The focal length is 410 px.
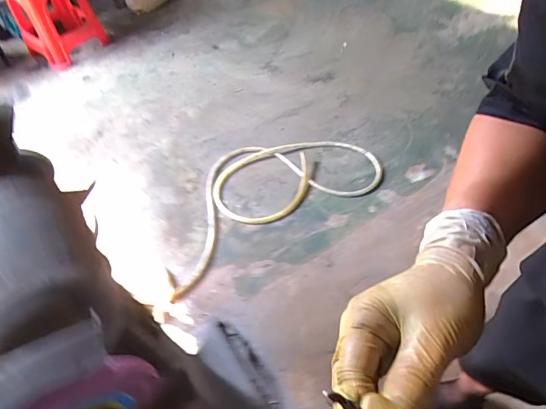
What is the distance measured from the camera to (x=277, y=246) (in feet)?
4.771

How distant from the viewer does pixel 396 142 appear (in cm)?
176.5

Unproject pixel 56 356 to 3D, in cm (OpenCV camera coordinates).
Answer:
(-18.2, 12.7, 33.6)

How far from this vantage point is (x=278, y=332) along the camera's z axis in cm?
125.8

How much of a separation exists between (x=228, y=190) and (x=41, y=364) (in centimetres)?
129.3

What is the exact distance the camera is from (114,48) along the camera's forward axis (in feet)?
7.354

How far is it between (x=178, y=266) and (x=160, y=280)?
0.253 feet

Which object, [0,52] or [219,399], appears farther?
[0,52]

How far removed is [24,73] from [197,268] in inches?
63.10

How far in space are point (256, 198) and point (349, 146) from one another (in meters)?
0.479

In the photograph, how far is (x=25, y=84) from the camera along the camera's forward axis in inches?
85.01

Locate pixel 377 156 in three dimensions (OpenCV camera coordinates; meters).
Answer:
(0.440, -0.200, 1.718)

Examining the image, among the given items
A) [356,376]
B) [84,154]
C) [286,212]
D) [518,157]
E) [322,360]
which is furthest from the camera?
[84,154]

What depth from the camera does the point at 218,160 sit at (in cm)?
170.3

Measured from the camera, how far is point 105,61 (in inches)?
83.22

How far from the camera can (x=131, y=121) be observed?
6.259ft

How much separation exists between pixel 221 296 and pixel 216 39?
1.557 metres

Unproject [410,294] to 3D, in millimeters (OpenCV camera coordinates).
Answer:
(86, 57, 258)

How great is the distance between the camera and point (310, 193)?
158.8 centimetres

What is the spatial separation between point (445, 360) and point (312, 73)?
2.047 metres

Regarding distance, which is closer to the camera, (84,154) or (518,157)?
(518,157)

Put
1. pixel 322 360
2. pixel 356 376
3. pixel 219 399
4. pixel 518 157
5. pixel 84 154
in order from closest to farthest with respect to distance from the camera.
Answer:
pixel 356 376, pixel 518 157, pixel 219 399, pixel 322 360, pixel 84 154
